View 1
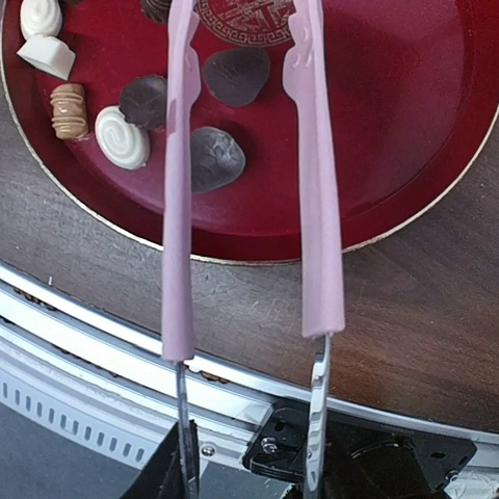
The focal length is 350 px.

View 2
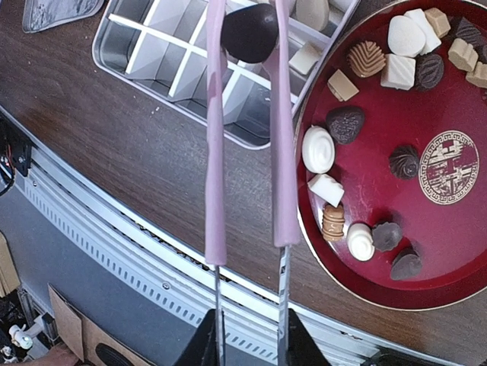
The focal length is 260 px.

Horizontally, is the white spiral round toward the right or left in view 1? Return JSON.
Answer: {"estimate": "left"}
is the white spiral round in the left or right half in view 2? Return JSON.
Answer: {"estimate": "right"}
